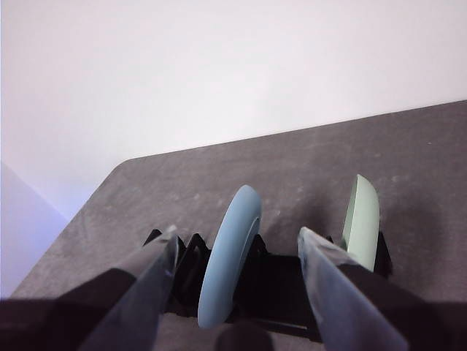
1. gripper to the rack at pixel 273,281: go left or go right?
Right.
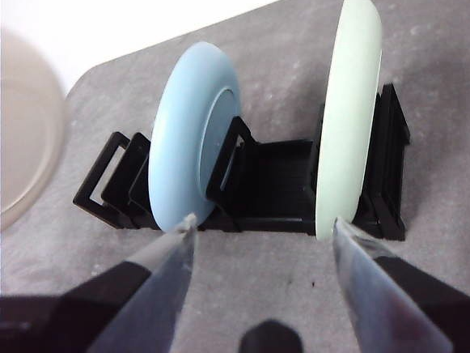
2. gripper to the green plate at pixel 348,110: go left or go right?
Right.
